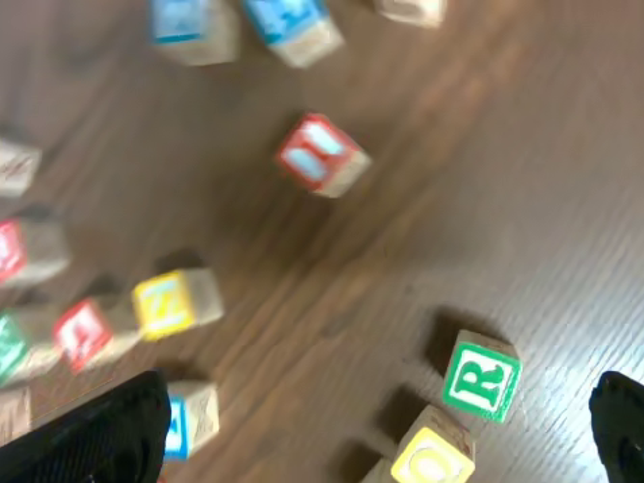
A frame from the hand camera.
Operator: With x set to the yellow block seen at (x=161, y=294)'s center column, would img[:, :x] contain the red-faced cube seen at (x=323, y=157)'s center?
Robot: No
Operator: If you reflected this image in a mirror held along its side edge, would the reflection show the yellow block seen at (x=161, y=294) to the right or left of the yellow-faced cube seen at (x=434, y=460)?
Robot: Right
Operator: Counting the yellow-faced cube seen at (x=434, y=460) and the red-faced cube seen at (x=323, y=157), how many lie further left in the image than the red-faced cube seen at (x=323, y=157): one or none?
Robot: None
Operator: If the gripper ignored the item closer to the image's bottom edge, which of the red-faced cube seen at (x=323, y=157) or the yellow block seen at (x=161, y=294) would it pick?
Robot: The red-faced cube
